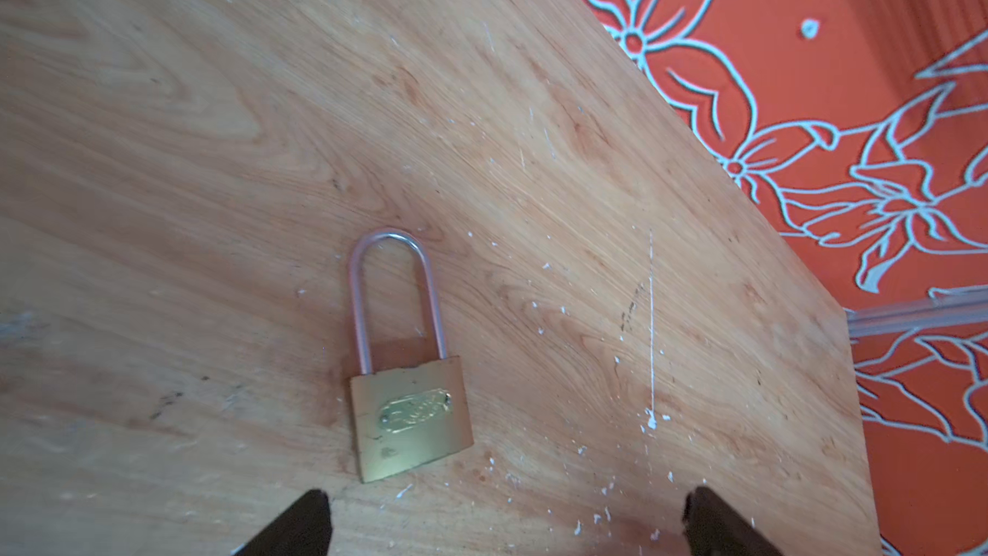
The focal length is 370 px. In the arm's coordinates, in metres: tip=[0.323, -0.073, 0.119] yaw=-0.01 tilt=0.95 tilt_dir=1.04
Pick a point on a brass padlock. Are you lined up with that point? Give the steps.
Brass padlock: at (407, 404)
Spot straight below the gripper: (384, 474)
Offset right in the image: about 0.009 m
Offset up in the image: about 0.029 m
Image right, in the arm's axes = (cos(yaw), sin(yaw)) = (cos(-0.01), sin(-0.01)) = (1.000, -0.010)
Image up, in the arm's axes = (-sin(yaw), cos(yaw)) = (0.010, 1.000)
Move = offset right * image right + offset up * image up = 0.009 * (1.000, -0.010) + 0.029 * (0.010, 1.000) = (0.009, 0.029) m
Goal = tip + move = (0.323, -0.073) + (0.009, 0.029) = (0.332, -0.044) m
Length of the move = sqrt(0.009^2 + 0.029^2) = 0.030 m
Lined up (within 0.02 m)? 0.030 >= 0.02, so no
